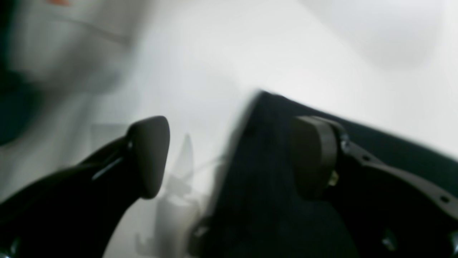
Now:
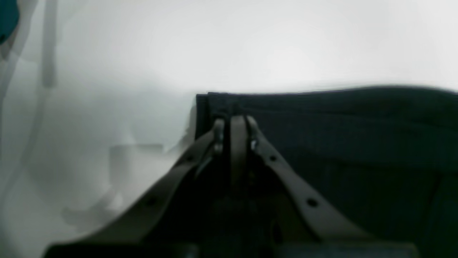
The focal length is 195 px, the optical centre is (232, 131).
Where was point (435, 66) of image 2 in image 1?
out of view
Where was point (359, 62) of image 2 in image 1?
out of view
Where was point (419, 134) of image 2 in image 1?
out of view
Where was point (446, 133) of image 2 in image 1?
out of view
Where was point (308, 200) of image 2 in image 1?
on the gripper
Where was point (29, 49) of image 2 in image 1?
[39, 154]
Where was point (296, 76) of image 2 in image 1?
out of view
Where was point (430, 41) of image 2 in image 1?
out of view
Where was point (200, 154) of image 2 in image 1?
on the gripper
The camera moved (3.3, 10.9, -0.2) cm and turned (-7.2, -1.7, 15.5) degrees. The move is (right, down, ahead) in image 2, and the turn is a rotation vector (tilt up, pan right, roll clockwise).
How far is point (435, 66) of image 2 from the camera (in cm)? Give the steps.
Match in image 1: out of view, so can't triangulate
Depth by eye ≈ 15.5 cm
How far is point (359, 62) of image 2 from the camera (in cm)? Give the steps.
Match in image 1: out of view, so can't triangulate
Depth by eye ≈ 15.7 cm
